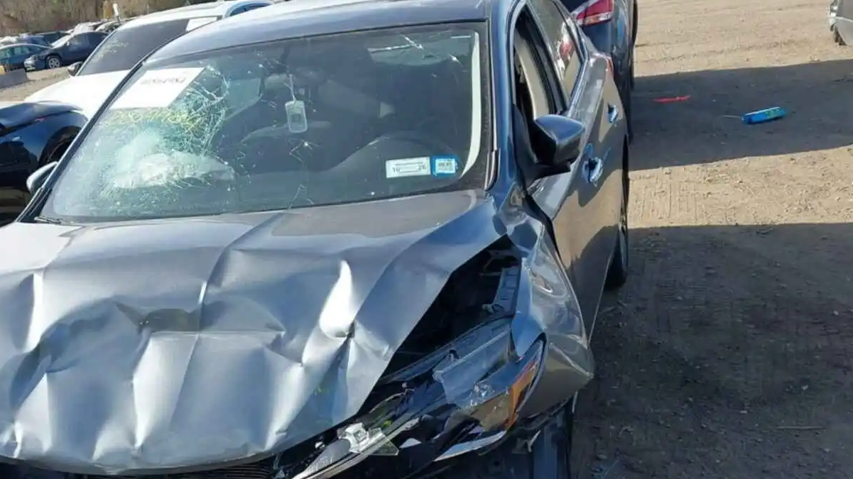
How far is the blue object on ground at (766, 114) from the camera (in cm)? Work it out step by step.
Opposite edges: (742, 121), (786, 111)
Real size ≈ 40.7 cm
Apparent size = √((786 - 742)² + (121 - 111)²) = 45 px
Focal length ≈ 1060 px
Depth = focal length · real size / apparent size = 1060 · 40.7 / 45 = 958.7 cm
